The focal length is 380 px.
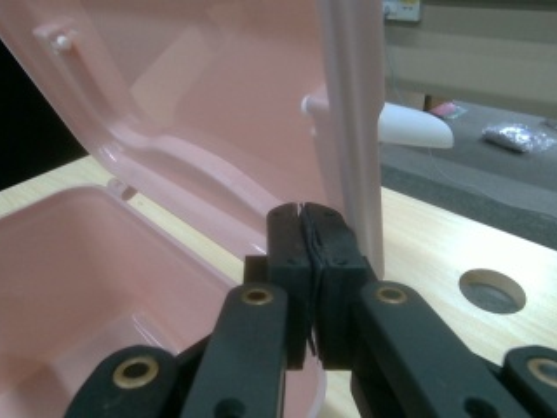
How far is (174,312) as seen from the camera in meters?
0.273

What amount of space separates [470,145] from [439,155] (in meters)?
0.182

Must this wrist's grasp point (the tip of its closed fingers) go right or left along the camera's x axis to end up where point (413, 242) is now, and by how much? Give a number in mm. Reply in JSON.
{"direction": "right", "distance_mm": 127}

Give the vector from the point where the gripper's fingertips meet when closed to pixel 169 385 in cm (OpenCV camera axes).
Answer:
(-2.0, 1.9, -6.0)

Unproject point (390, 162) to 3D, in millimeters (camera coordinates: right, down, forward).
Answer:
(507, -210, 1734)

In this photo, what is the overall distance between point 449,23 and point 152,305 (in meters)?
1.427

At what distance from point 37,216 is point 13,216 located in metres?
0.014

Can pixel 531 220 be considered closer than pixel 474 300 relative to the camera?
No

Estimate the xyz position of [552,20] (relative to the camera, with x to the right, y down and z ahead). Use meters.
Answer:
(0.804, -0.555, 1.131)

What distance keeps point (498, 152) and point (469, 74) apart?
1.754 feet

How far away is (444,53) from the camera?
137.9cm

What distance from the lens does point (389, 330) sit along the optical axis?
0.061 m

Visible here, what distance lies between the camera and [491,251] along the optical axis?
1.182ft

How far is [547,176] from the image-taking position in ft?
5.118

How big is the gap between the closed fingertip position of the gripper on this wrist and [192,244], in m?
0.295

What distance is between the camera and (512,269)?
34.2 centimetres

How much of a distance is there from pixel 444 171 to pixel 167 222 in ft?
4.903

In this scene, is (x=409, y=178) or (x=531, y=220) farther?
(x=409, y=178)

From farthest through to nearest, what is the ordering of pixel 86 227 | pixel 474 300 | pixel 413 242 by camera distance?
pixel 413 242
pixel 474 300
pixel 86 227

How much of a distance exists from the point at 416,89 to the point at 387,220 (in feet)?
4.212

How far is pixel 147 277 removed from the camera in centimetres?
27.6

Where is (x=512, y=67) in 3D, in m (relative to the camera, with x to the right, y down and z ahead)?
(0.768, -0.467, 1.261)

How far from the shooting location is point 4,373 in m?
0.255

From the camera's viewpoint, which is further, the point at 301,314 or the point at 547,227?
the point at 547,227

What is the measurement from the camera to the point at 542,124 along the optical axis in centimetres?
189.2

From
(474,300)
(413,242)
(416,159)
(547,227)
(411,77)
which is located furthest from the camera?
(416,159)

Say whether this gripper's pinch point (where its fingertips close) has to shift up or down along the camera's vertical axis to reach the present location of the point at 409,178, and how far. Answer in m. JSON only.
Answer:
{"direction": "up", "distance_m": 0.136}
